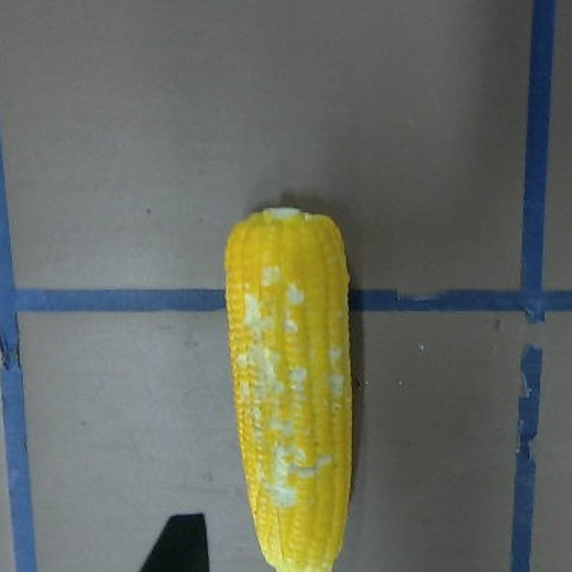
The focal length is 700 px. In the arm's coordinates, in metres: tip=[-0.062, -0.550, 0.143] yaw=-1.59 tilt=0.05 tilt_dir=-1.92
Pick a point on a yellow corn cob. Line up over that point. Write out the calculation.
Yellow corn cob: at (286, 251)
Spot straight below the gripper: (373, 353)
Error right in the image ≈ -0.035 m
Error up in the image ≈ 0.053 m
Image right, in the arm's axes = (cos(yaw), sin(yaw)) = (cos(-1.59), sin(-1.59)) = (-0.019, -1.000)
Image up, in the arm's axes = (-sin(yaw), cos(yaw)) = (1.000, -0.019)
Move = error right × image right + error up × image up = -0.035 × (-0.019, -1.000) + 0.053 × (1.000, -0.019) = (0.054, 0.034) m
Target = tip + move = (-0.062, -0.550) + (0.054, 0.034) = (-0.008, -0.516) m
Distance to move = √(0.054² + 0.034²) = 0.064 m
Lined up before moving (within 0.02 m)? 0.064 ≥ 0.02, so no
